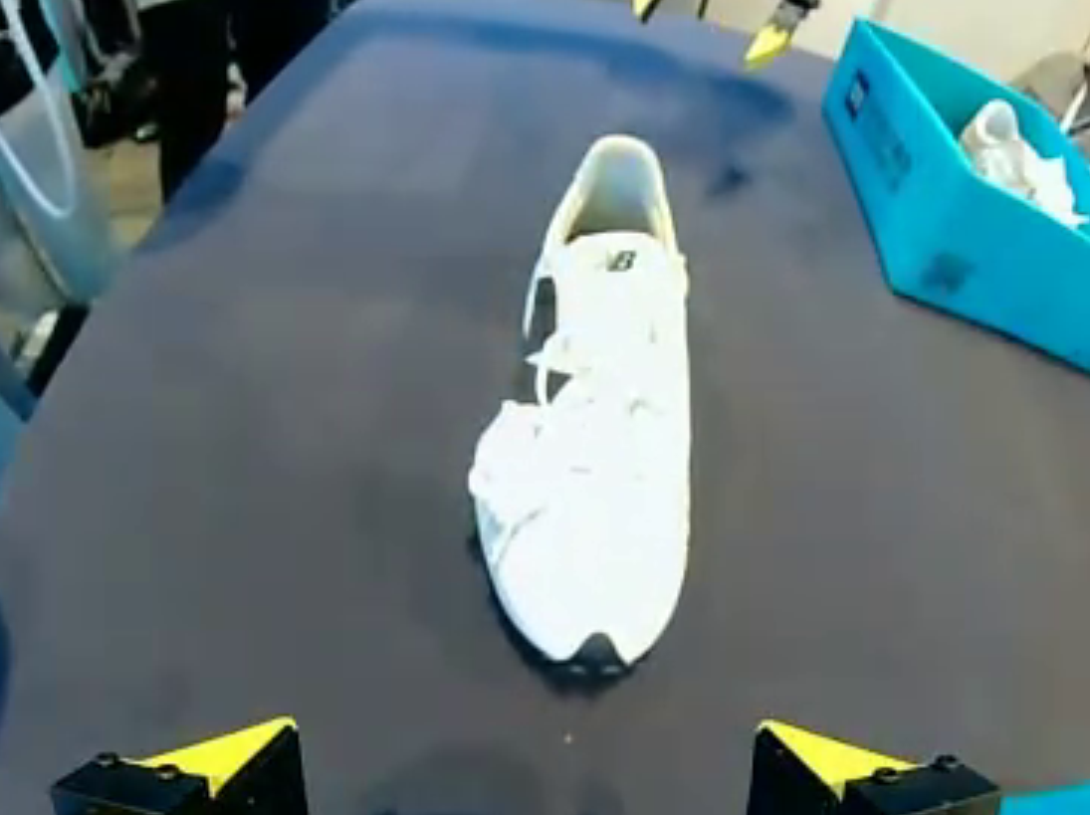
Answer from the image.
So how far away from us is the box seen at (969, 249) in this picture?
About 0.390 m.
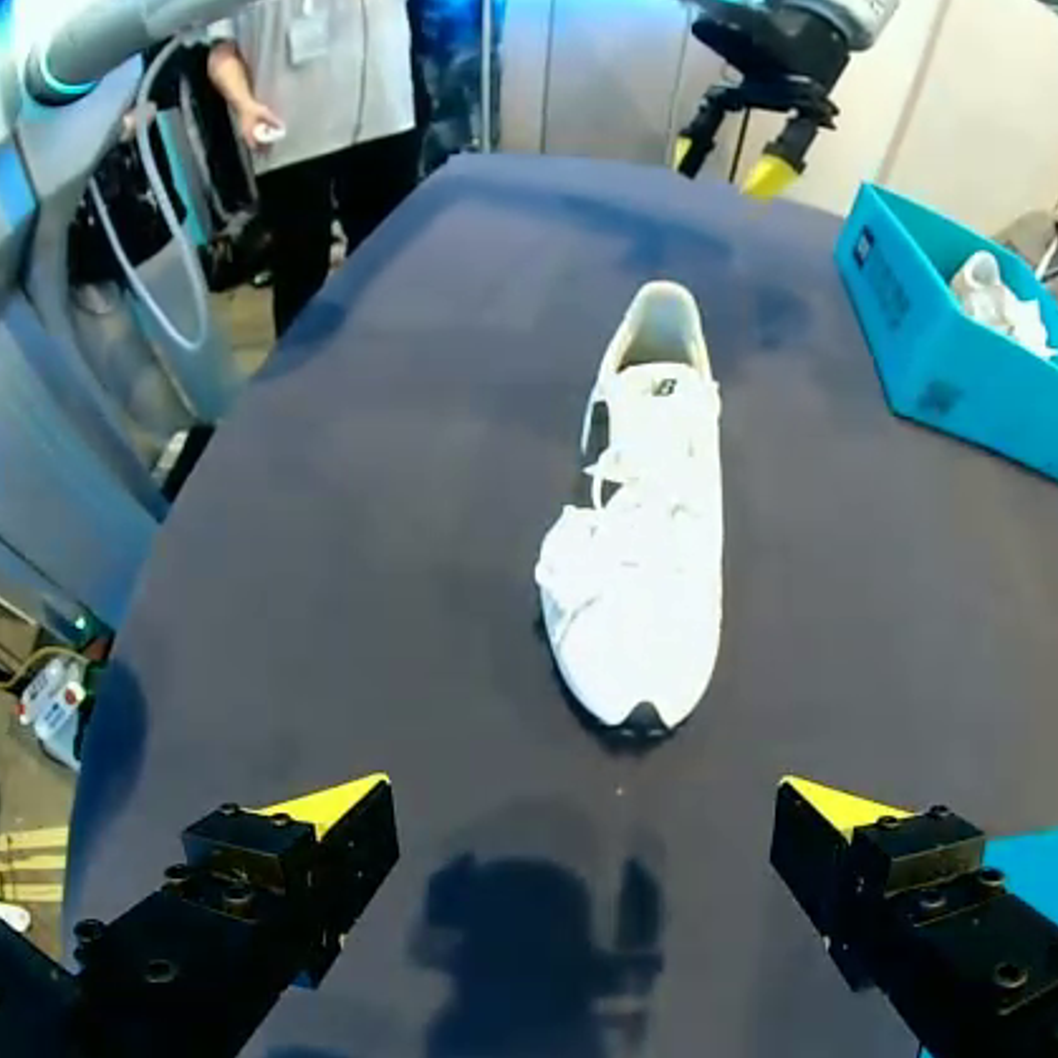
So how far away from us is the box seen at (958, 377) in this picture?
About 0.390 m.
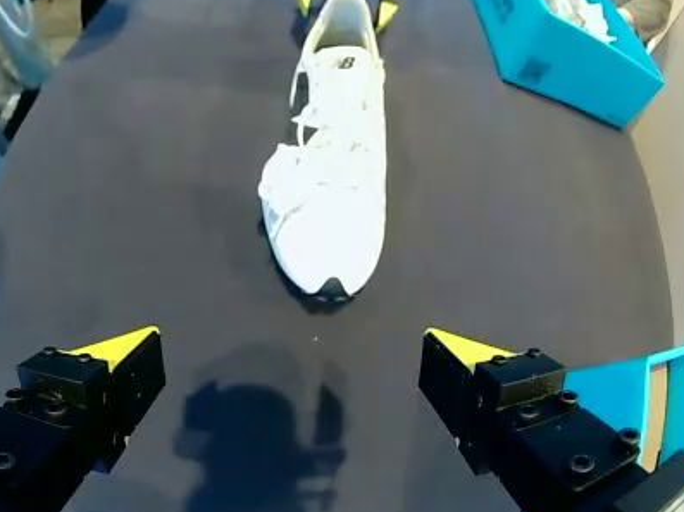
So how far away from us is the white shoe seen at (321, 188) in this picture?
About 0.274 m.
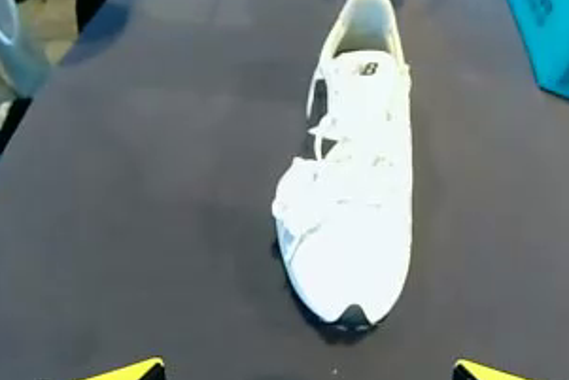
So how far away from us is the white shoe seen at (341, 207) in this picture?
About 0.273 m.
